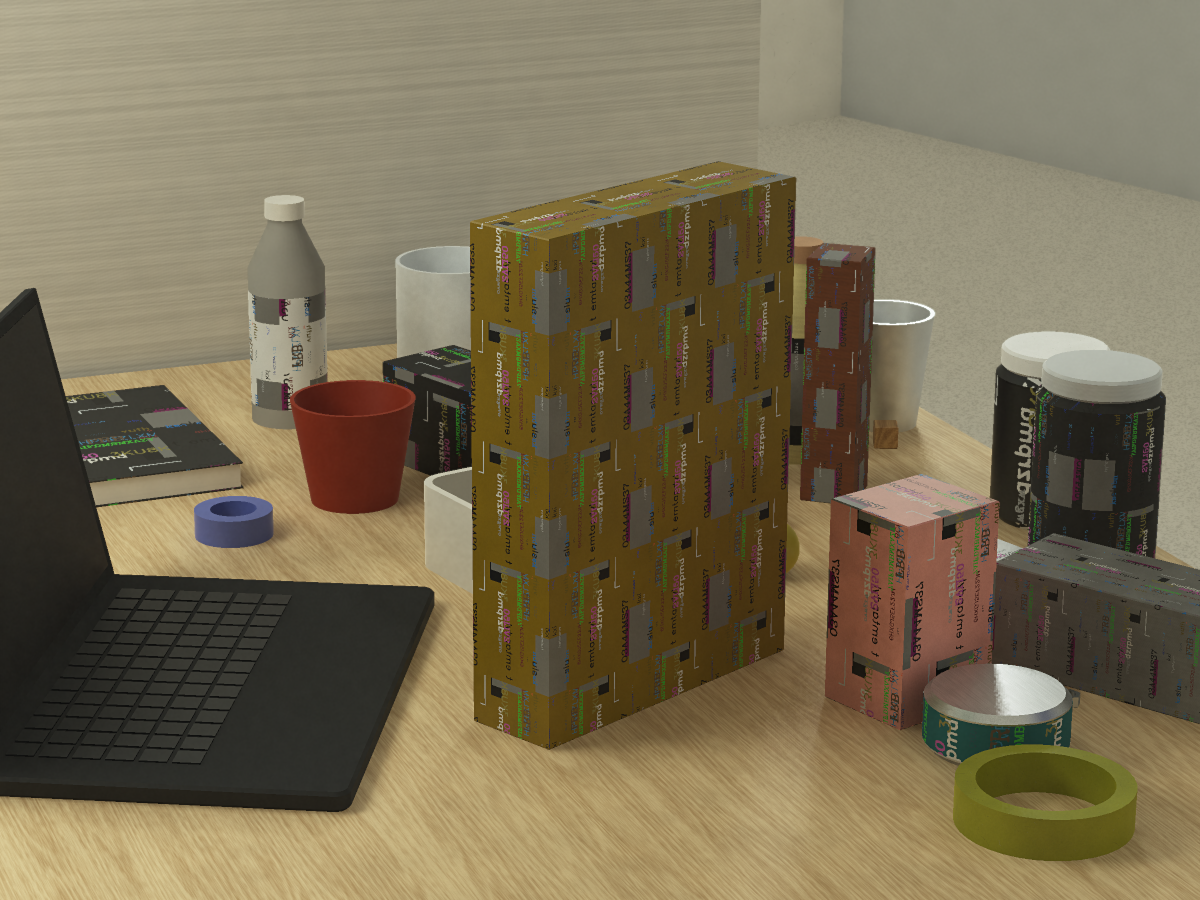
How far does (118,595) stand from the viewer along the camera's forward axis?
1921mm

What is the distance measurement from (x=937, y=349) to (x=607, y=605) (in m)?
3.216

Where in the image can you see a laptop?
(169, 645)

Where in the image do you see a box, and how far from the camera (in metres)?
[907, 593], 1.729 metres

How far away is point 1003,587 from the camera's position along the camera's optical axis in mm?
1831

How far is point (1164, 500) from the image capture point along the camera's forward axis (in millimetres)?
4187

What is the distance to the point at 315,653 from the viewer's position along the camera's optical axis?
1832 millimetres

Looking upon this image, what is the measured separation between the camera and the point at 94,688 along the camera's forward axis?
69.89 inches

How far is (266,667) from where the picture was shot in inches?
71.27

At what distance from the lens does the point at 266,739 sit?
1708mm

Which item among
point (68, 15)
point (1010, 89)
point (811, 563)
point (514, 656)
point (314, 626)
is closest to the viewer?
point (514, 656)

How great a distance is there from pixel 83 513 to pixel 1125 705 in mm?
666

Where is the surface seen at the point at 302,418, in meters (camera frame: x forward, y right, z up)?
(2.092, -0.207, 0.022)

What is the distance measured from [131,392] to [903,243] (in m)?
3.388

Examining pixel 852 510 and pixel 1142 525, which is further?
pixel 1142 525

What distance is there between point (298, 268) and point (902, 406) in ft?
1.540

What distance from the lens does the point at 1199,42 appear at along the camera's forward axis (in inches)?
228.76

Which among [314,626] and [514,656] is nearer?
[514,656]

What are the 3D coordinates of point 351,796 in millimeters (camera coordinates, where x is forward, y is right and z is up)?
(1649, -136, -190)
